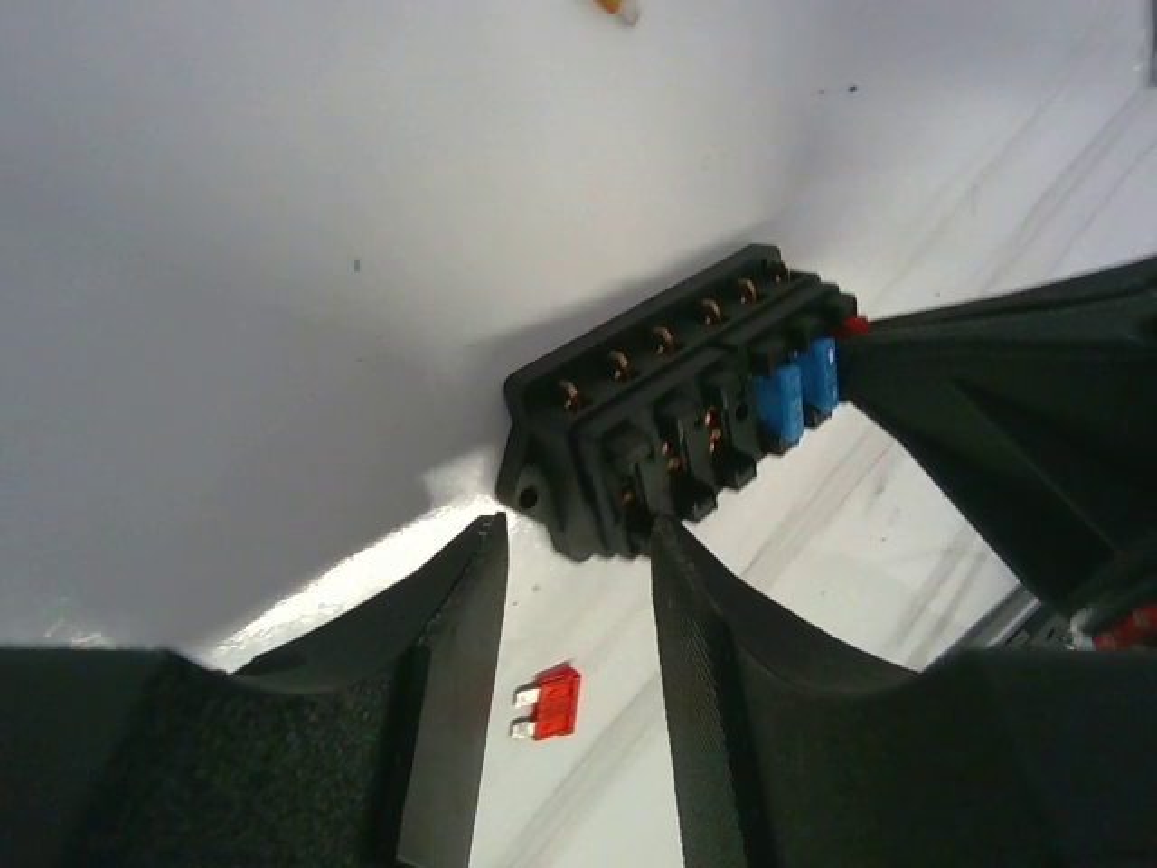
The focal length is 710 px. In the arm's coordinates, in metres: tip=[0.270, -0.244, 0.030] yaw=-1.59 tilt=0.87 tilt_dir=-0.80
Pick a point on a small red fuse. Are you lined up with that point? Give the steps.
Small red fuse: at (552, 695)
Spot straight below the gripper: (503, 497)
Error right in the image: about 0.015 m
Error up in the image: about -0.064 m
Image right, in the arm's axes = (cos(yaw), sin(yaw)) = (cos(-1.59), sin(-1.59)) = (-0.019, -1.000)
Image up, in the arm's axes = (-sin(yaw), cos(yaw)) = (1.000, -0.019)
Move = error right * image right + error up * image up = 0.015 * (-0.019, -1.000) + (-0.064) * (1.000, -0.019) = (-0.064, -0.014) m
Goal = tip + move = (0.270, -0.244) + (-0.064, -0.014) = (0.206, -0.258) m
Length of the move = sqrt((-0.064)^2 + (-0.014)^2) = 0.066 m
Lined up (within 0.02 m)? 0.066 >= 0.02, so no
